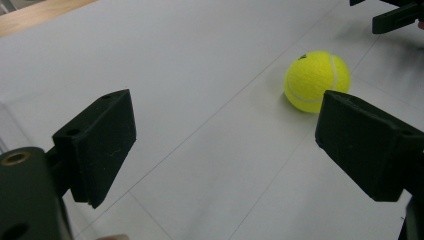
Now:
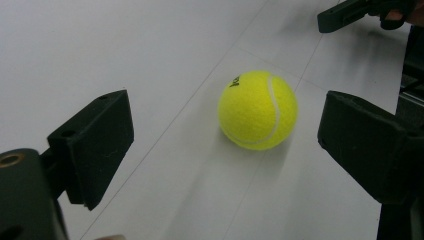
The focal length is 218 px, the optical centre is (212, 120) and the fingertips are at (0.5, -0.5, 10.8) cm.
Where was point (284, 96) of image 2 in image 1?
[342, 67]
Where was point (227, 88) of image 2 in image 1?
[295, 61]
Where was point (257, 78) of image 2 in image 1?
[322, 53]
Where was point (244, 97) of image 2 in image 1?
[310, 64]
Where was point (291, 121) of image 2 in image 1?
[345, 87]
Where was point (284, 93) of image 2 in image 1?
[342, 65]
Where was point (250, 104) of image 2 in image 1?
[315, 68]
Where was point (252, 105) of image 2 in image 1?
[317, 69]
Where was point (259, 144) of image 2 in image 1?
[317, 103]
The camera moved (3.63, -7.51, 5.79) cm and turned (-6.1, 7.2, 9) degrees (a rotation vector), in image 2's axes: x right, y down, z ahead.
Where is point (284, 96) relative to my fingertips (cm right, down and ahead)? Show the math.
In image 1: (342, 67)
Lens distortion: small
Without the rotation = (342, 67) rotated by (6.1, -7.2, -9) degrees = (300, 29)
Disparity in y = 29 - 96 = -67 px
Pixels from centre = 29 - 120 = -91 px
Depth = (focal length * move down - pixels from centre * move ahead) / disparity = (218 * (-7.51) - (-91) * 5.79) / (-67) = (-1637.18 - (-526.89)) / (-67) = -1110.29 / (-67) = 16.6 cm
Right of the camera = (x - centre x) * depth / focal length = (284 - 212) * 16.6 / 218 = 5.5 cm
Down from the camera = (y - centre y) * depth / focal length = (96 - 120) * 16.6 / 218 = -1.8 cm
Offset = (right, down, depth) - fingertips = (5.5, -1.8, 16.6) - (0.5, -0.5, 10.8) = (5.0, -1.3, 5.8) cm
Would the fingertips close on that exact spot? no
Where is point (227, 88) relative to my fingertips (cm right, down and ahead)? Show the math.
In image 1: (295, 61)
Lens distortion: small
Without the rotation = (295, 61) rotated by (6.1, -7.2, -9) degrees = (256, 28)
Disparity in y = 28 - 88 = -60 px
Pixels from centre = 28 - 120 = -92 px
Depth = (focal length * move down - pixels from centre * move ahead) / disparity = (218 * (-7.51) - (-92) * 5.79) / (-60) = (-1637.18 - (-532.68)) / (-60) = -1104.5 / (-60) = 18.4 cm
Right of the camera = (x - centre x) * depth / focal length = (227 - 212) * 18.4 / 218 = 1.3 cm
Down from the camera = (y - centre y) * depth / focal length = (88 - 120) * 18.4 / 218 = -2.7 cm
Offset = (right, down, depth) - fingertips = (1.3, -2.7, 18.4) - (0.5, -0.5, 10.8) = (0.8, -2.2, 7.6) cm
Would the fingertips close on that exact spot? no
